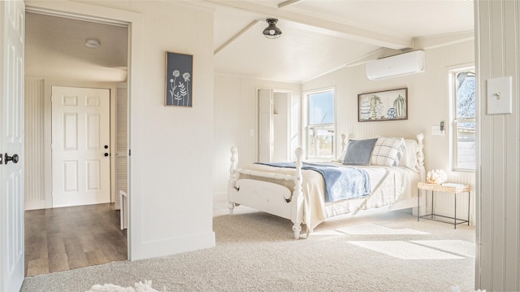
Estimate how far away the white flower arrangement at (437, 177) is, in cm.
431.2
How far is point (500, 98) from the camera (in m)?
1.183
